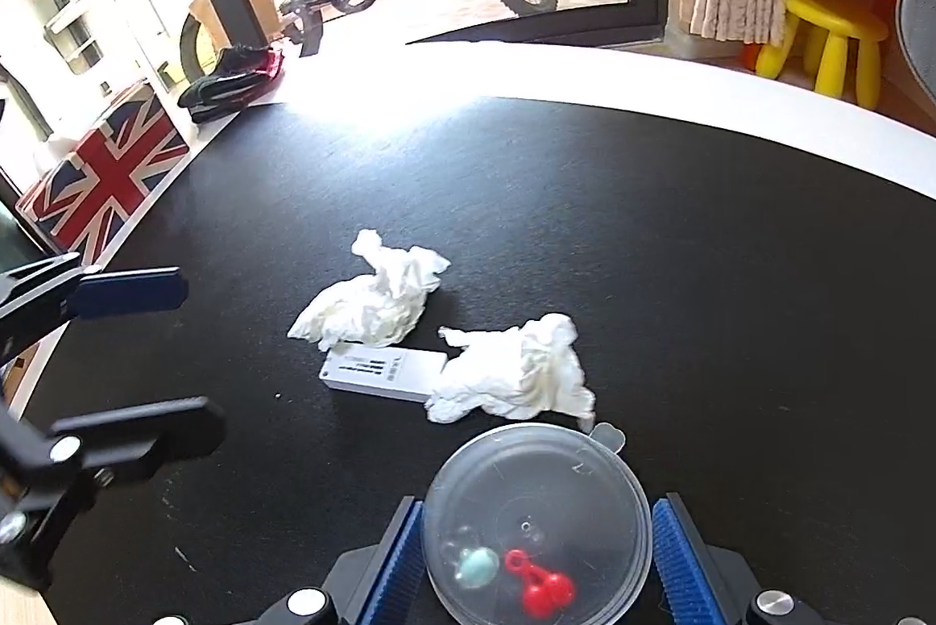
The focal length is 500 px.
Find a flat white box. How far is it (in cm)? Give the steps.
Location: (380, 372)
Opposite edges: (377, 396), (386, 347)
Apparent span = √((386 - 377)² + (396 - 347)²) = 50 px
Physical span ≈ 2.1 cm
Distance from the camera = focal length × physical span / apparent span = 500 × 2.1 / 50 = 21.0 cm
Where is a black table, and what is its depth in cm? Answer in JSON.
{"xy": [779, 282], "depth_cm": 20.9}
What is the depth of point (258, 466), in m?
0.196
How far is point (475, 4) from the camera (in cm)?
140.6
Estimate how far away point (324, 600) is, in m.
0.075
